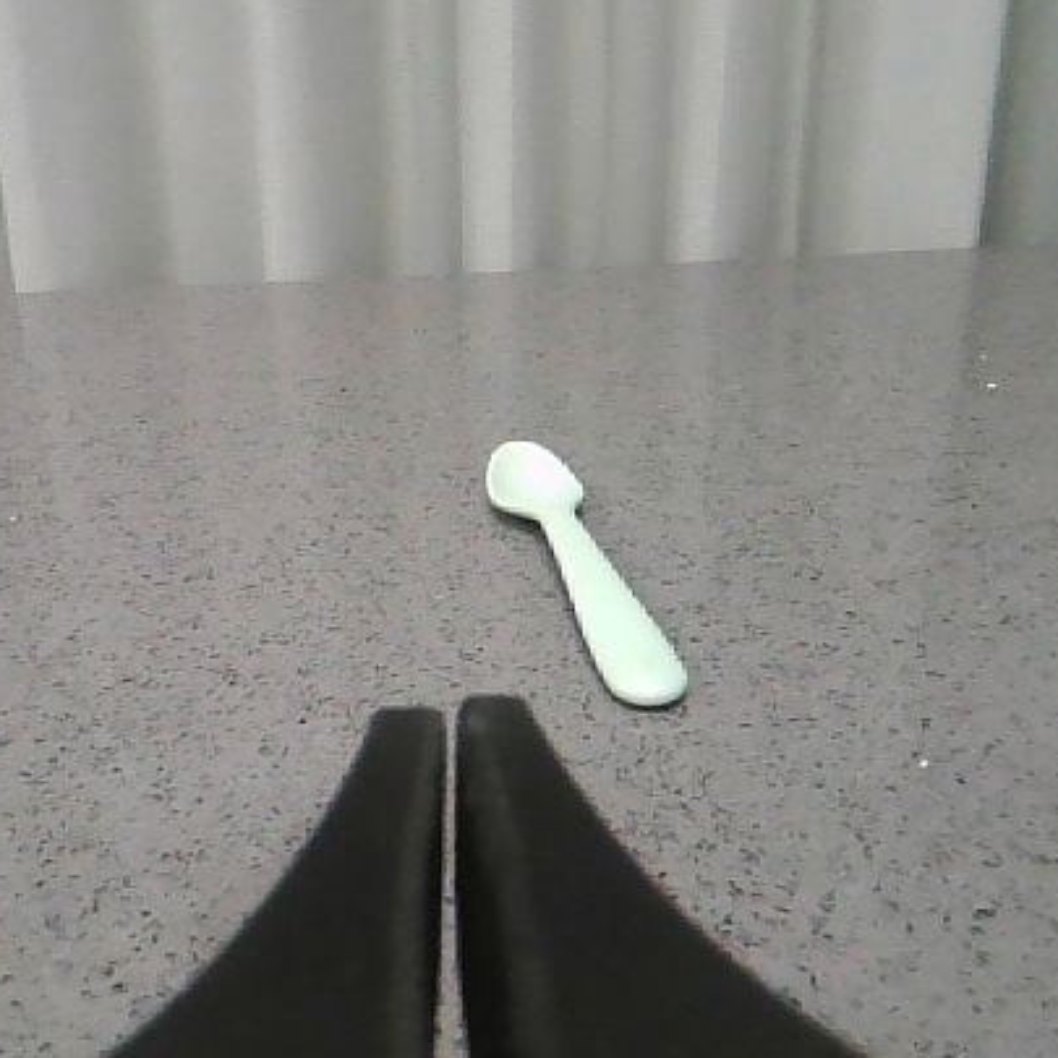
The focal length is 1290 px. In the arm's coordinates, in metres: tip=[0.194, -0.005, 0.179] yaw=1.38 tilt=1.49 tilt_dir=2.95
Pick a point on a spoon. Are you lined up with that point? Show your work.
Spoon: pixel (586, 576)
Spot straight below the gripper: below the picture
Gap right in the picture ≈ 0.047 m
Gap up in the picture ≈ 0.238 m
Picture right, in the arm's axes = (cos(yaw), sin(yaw)) = (cos(1.38), sin(1.38)) = (0.190, 0.982)
Picture up, in the arm's axes = (-sin(yaw), cos(yaw)) = (-0.982, 0.190)
Move = gap right · picture right + gap up · picture up = 0.047 · (0.190, 0.982) + 0.238 · (-0.982, 0.190) = (-0.225, 0.091) m
New position = tip + move = (0.194, -0.005) + (-0.225, 0.091) = (-0.031, 0.086) m
Length of the move = √((-0.225)² + 0.091²) = 0.243 m
Lined up (within 0.02 m)? 0.243 ≥ 0.02, so no
